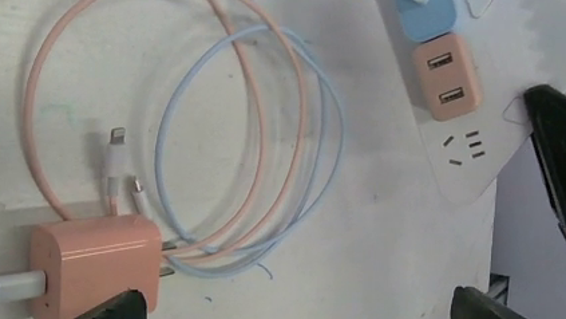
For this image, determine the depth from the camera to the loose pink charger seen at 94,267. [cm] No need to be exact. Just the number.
19
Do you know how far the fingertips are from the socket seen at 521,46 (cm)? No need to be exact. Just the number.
21
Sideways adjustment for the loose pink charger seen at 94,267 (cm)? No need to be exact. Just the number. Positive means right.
-8
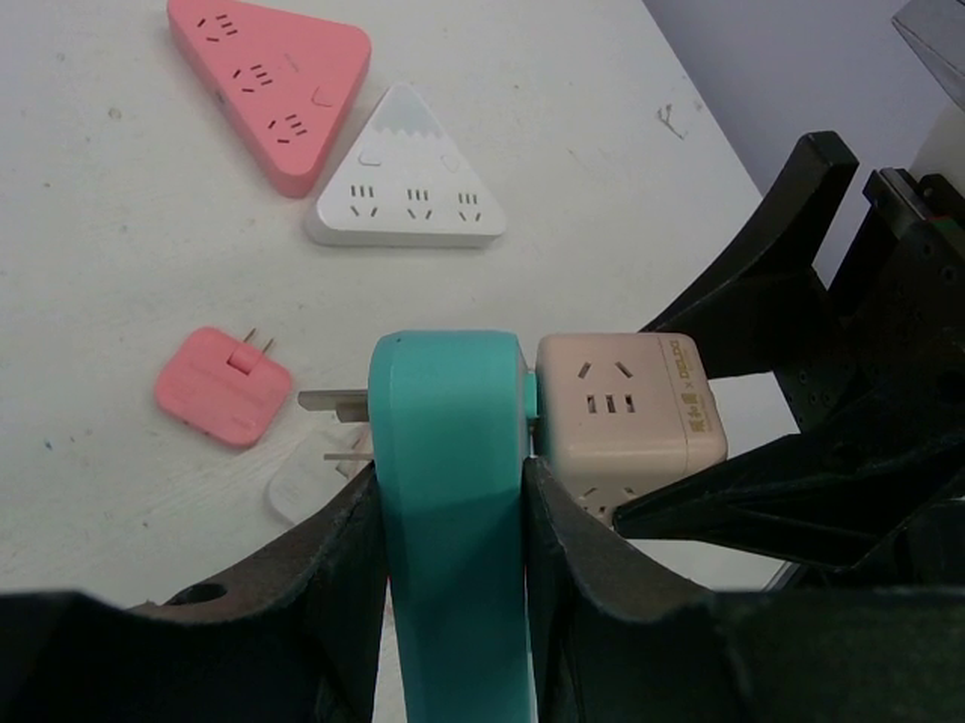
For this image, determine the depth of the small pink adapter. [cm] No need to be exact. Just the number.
34
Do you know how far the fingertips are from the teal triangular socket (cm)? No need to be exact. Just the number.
3
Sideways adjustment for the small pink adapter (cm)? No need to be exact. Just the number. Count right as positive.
-14
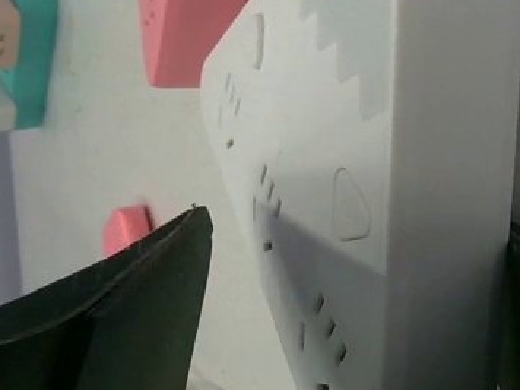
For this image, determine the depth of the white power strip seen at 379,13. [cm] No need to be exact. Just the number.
10
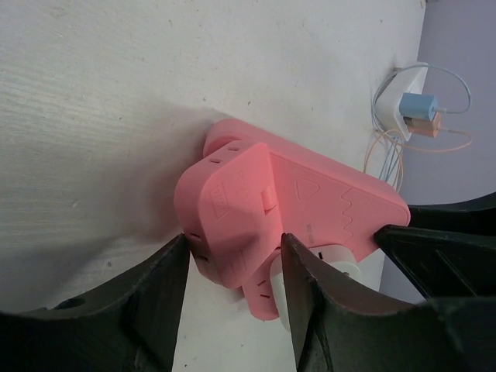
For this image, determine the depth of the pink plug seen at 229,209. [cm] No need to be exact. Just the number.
14
